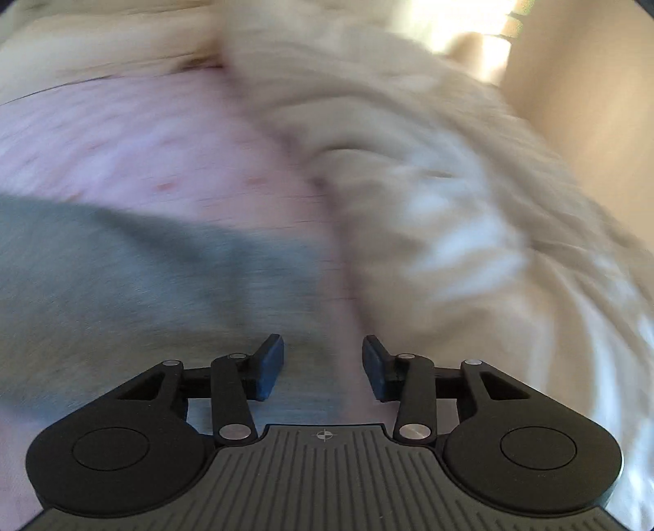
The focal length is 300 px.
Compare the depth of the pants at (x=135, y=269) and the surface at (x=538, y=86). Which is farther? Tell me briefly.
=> Looks like the surface at (x=538, y=86).
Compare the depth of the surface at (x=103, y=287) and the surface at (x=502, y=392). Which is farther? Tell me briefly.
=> Looks like the surface at (x=103, y=287).
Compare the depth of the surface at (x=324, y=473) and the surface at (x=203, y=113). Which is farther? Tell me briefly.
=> Looks like the surface at (x=203, y=113).
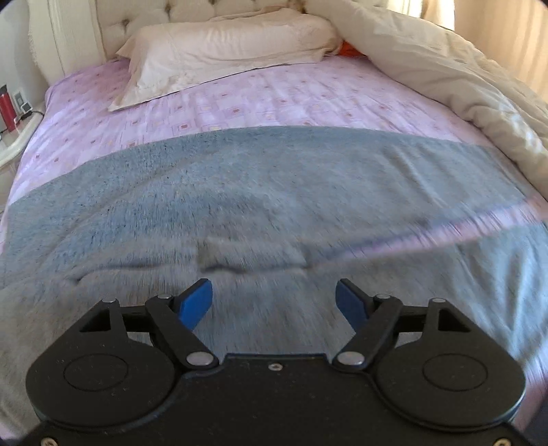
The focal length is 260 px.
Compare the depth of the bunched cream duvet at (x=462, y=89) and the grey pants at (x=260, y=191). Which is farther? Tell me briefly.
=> Looks like the bunched cream duvet.
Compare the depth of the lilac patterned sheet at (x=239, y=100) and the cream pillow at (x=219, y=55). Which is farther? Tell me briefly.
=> Looks like the cream pillow.
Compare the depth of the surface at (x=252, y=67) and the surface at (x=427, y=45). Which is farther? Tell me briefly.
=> Looks like the surface at (x=427, y=45).
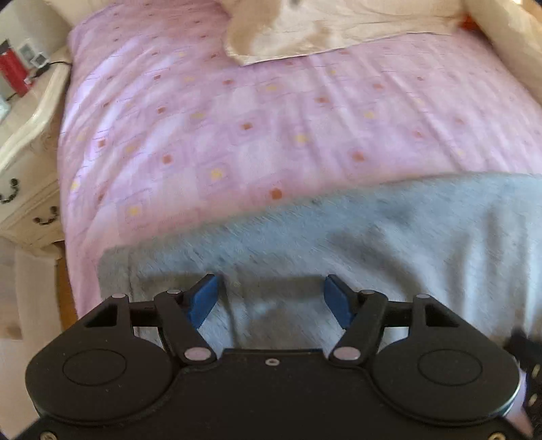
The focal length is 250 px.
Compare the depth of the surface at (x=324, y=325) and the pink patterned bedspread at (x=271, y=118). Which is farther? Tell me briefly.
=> Looks like the pink patterned bedspread at (x=271, y=118).
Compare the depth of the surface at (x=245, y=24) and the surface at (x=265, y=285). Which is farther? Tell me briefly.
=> Looks like the surface at (x=245, y=24).
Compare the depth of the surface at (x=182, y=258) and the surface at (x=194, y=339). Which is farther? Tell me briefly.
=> Looks like the surface at (x=182, y=258).
